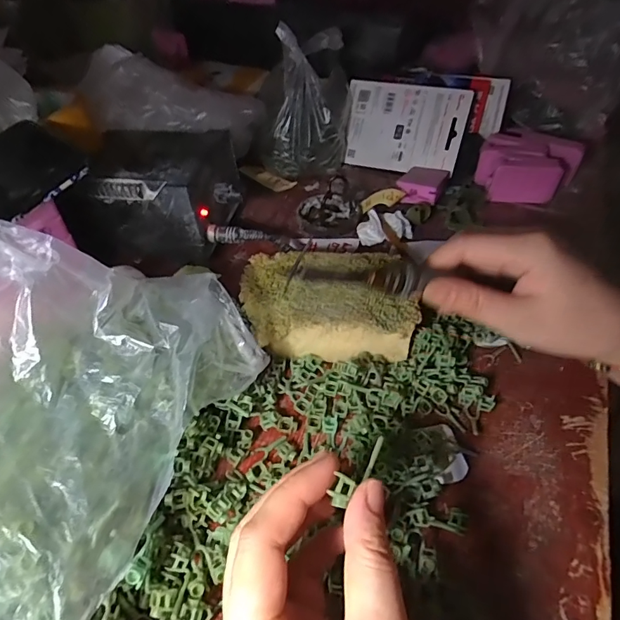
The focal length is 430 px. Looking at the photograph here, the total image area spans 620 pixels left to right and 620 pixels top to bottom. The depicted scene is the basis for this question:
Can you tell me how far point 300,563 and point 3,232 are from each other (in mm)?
233

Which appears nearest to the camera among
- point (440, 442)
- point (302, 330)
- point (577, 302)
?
point (577, 302)

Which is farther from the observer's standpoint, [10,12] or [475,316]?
[10,12]

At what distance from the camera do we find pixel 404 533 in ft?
0.817

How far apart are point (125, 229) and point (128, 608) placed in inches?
12.00

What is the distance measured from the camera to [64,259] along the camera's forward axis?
24.2cm

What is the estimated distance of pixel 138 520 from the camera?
0.762 ft

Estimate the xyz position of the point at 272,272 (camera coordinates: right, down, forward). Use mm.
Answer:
(-32, -32, 371)

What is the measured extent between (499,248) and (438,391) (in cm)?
11.1

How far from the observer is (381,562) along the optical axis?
0.538 ft

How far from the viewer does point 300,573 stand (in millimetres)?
207

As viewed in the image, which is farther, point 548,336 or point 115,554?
point 548,336

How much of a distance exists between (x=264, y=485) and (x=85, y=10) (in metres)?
0.712

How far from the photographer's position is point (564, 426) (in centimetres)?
31.9

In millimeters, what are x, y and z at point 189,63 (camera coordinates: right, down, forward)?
(-180, -368, 651)

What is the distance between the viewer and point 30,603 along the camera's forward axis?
6.88 inches

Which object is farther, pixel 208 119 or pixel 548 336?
pixel 208 119

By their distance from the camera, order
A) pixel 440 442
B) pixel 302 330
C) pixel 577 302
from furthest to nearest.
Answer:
1. pixel 302 330
2. pixel 440 442
3. pixel 577 302

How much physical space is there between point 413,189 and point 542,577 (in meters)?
0.376

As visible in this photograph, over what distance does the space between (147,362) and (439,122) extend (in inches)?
18.51

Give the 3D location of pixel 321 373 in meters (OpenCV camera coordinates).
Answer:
(0.009, 0.049, 0.336)

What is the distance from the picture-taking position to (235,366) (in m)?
0.281

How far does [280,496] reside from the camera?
176mm
